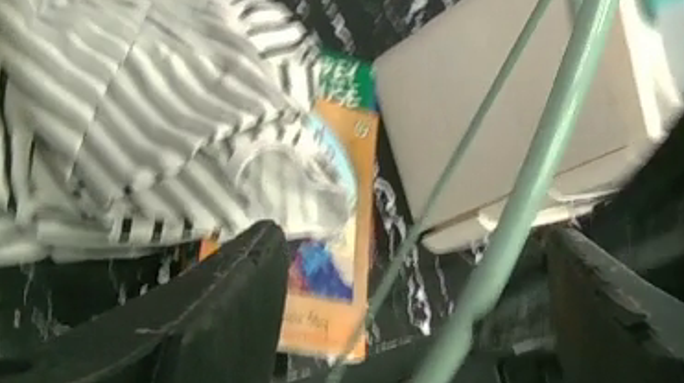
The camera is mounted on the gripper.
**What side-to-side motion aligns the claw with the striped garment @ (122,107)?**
left 19.4 cm

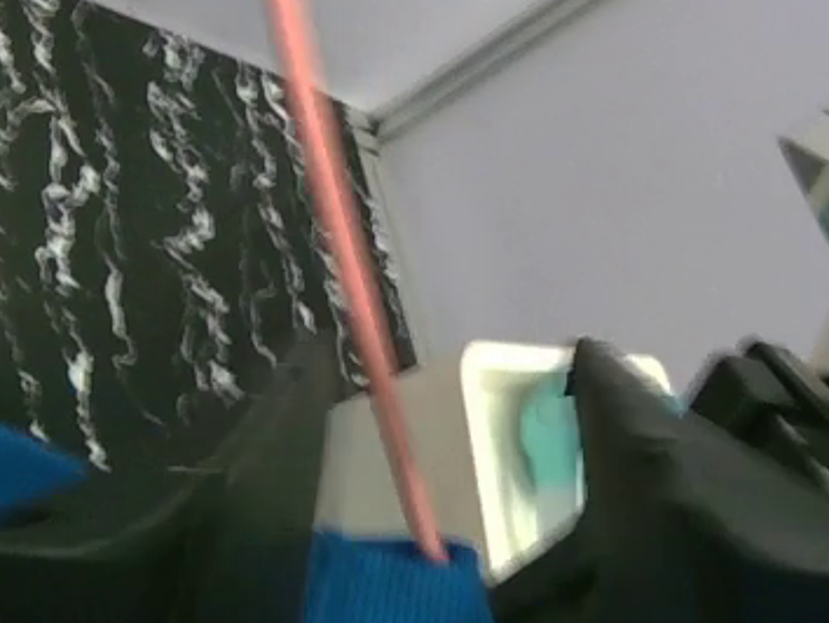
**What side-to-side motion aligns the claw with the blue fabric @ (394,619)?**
left 1.1 cm

